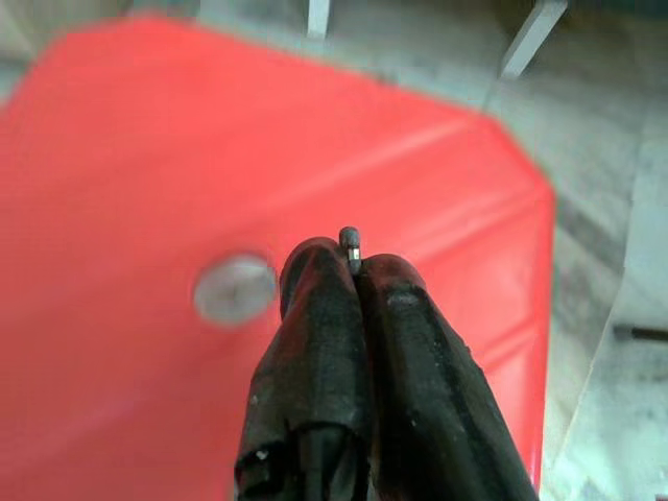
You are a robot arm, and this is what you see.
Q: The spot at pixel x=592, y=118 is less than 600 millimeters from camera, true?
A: nope
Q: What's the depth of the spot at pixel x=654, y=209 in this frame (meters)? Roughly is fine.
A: Somewhere near 0.79 meters.
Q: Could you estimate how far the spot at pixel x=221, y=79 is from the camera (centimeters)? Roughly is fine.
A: Somewhere near 21 centimeters.
